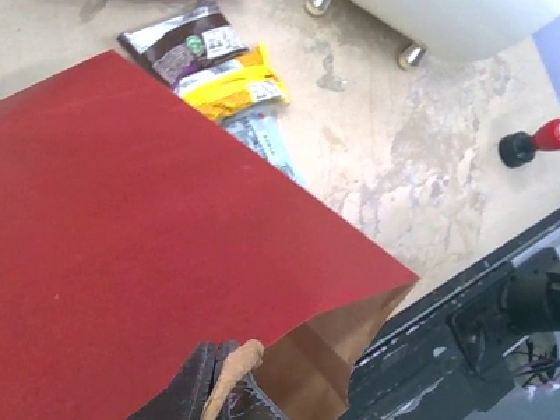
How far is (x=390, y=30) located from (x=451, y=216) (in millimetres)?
222

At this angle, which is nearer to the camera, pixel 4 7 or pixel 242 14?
pixel 4 7

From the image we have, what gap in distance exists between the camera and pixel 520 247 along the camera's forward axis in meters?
0.668

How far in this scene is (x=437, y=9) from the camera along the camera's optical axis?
0.509 metres

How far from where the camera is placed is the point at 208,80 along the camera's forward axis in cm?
48.5

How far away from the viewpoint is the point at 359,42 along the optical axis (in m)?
0.612

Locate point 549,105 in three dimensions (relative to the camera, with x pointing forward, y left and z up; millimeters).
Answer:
(757, -358, 138)

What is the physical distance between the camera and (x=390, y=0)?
0.516 metres

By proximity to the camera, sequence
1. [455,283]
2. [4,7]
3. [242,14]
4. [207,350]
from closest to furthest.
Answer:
1. [207,350]
2. [4,7]
3. [242,14]
4. [455,283]

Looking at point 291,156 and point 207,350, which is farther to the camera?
point 291,156

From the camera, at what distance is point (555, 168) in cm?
73.5

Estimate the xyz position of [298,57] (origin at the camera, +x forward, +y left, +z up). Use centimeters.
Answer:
(56.8, -1.7, 15.3)

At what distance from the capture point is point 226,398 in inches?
3.80

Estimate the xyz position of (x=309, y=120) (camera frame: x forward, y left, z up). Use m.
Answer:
(0.557, -0.028, 0.088)

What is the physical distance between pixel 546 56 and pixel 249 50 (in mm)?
493

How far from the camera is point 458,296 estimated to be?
23.60 inches

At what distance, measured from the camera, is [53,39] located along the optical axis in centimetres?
45.0

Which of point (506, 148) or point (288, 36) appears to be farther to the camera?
point (506, 148)

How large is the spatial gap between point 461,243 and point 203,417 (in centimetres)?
58.0

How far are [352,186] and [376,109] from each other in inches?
3.80

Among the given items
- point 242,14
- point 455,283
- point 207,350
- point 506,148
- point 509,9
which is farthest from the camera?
point 506,148

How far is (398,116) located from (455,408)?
31.8cm

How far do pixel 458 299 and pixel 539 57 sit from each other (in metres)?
0.377
